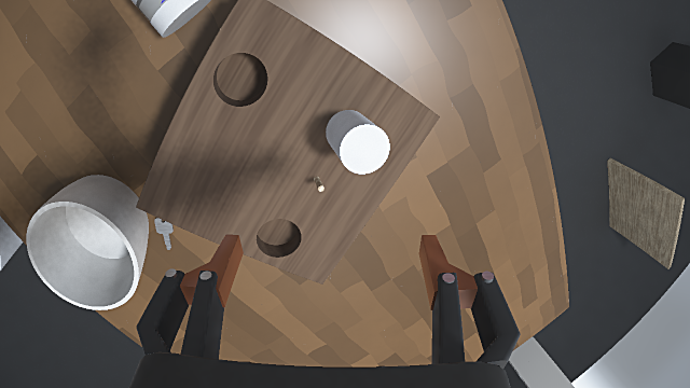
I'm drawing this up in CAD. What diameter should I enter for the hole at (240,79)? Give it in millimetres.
roughly 38 mm
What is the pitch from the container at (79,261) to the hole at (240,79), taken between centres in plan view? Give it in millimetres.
roughly 208 mm
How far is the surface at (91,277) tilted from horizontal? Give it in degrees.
roughly 84°
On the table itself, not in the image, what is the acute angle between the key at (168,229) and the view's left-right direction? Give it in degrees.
roughly 86°
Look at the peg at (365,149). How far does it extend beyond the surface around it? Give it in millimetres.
roughly 44 mm
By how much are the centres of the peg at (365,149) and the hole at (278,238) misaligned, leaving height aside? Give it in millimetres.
roughly 104 mm
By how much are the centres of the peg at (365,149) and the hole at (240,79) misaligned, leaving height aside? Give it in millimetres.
roughly 87 mm
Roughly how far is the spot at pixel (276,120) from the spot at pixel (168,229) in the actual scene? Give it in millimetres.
roughly 175 mm
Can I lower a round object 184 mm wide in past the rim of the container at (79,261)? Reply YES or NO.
NO
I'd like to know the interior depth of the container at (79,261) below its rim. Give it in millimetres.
roughly 71 mm
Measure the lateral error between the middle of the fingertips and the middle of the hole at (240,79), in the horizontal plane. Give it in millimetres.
roughly 65 mm
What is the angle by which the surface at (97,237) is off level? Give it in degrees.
roughly 0°
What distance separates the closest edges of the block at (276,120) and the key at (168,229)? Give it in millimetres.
roughly 35 mm
